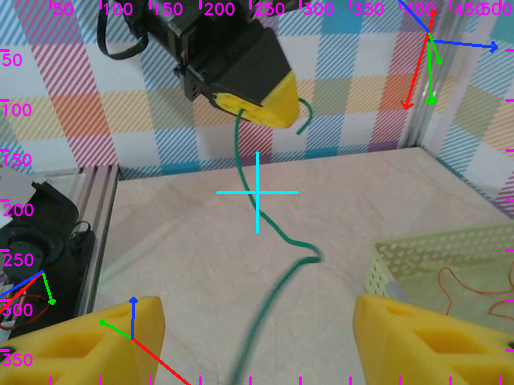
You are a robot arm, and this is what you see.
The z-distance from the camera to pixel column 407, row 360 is 6.3 centimeters.
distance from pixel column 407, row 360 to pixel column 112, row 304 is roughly 43.5 centimeters
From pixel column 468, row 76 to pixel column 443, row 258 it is 42.9 centimeters.
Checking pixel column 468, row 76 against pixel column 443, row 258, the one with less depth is pixel column 443, row 258.
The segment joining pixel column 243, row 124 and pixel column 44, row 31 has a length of 38.8 centimeters.
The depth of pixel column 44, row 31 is 51.6 centimeters.
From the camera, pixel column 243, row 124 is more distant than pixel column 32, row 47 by 17.1 centimeters.
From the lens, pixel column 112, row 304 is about 42.0 centimeters away.
